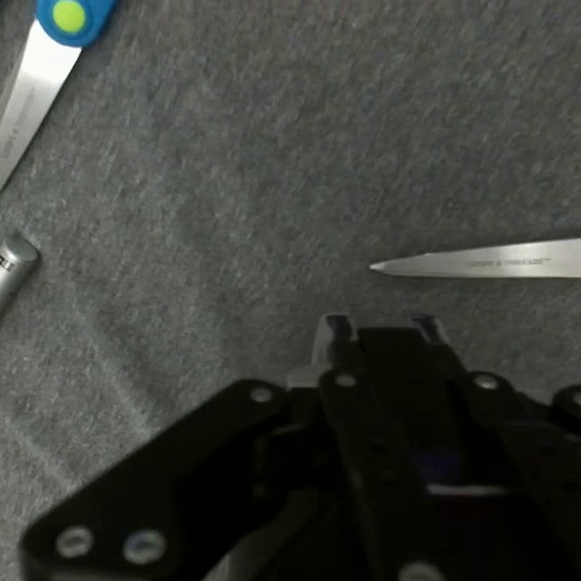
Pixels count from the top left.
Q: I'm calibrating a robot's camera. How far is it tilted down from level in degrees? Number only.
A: 68
